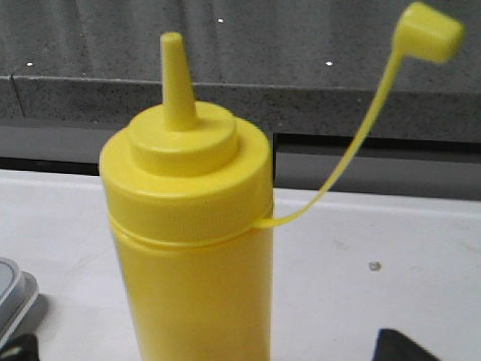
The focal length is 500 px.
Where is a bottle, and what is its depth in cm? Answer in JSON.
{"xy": [186, 172], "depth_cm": 16.1}
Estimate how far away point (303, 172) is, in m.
0.435
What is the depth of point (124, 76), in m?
0.409
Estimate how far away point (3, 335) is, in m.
0.301
